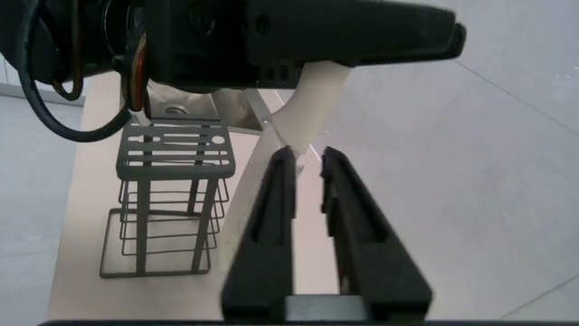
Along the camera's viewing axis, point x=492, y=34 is 49.5 cm out.
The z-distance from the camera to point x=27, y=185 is 122.7 cm.
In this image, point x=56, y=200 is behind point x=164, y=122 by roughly 87.0 cm.
